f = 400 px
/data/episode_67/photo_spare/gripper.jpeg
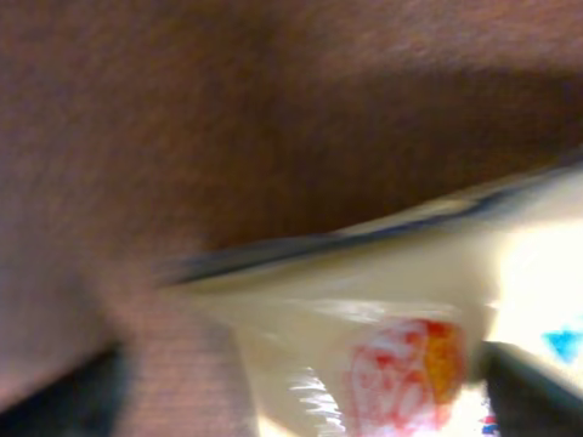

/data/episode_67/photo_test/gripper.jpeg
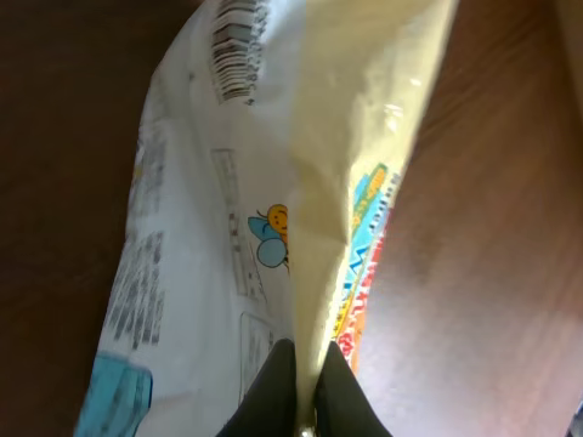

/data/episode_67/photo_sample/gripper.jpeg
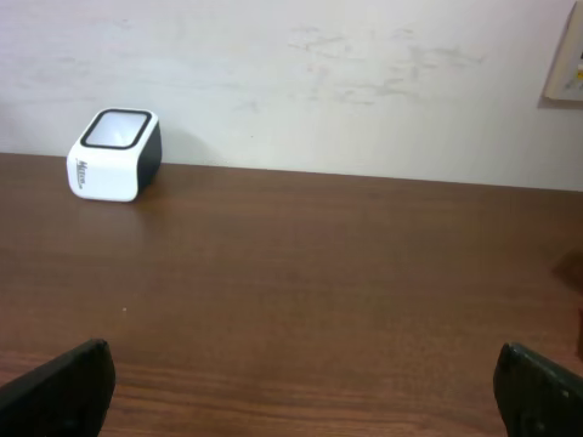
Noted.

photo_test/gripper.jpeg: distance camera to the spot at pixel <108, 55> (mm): 161
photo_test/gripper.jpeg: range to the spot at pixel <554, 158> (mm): 382
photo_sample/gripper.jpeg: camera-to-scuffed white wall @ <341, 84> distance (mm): 575
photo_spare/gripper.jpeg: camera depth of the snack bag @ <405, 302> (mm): 94
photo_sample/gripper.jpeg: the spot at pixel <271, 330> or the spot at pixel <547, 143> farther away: spot at pixel <547, 143>
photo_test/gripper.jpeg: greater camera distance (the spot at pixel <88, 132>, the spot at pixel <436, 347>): spot at pixel <436, 347>
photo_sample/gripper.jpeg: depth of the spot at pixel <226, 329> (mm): 335
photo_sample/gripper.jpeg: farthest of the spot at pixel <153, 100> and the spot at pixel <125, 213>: spot at pixel <153, 100>
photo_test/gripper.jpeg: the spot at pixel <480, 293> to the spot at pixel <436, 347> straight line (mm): 65
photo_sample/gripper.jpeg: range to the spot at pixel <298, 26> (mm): 541
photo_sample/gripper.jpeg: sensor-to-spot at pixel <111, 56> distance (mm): 575
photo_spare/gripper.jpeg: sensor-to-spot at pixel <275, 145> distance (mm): 90
